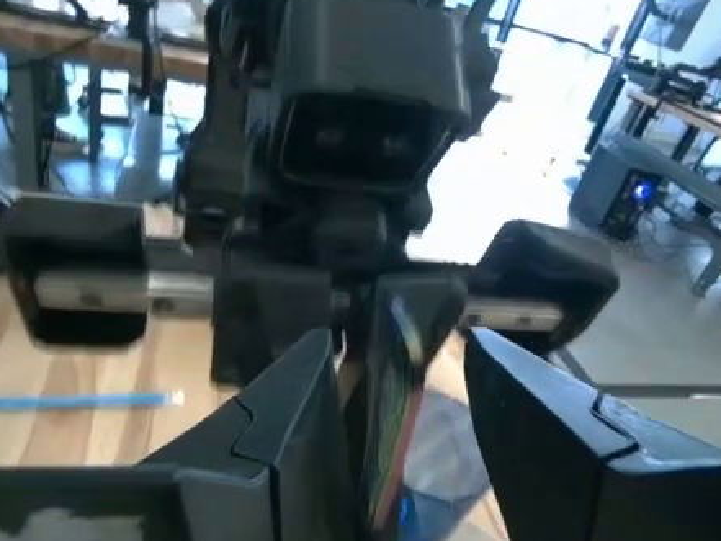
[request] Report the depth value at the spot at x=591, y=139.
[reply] 441.8 centimeters.
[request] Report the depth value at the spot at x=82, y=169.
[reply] 238.9 centimeters.
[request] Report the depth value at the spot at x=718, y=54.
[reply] 356.9 centimeters.
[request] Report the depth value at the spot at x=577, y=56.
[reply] 462.3 centimeters.
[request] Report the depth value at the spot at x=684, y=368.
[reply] 229.3 centimeters.
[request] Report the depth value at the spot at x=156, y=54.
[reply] 137.3 centimeters.
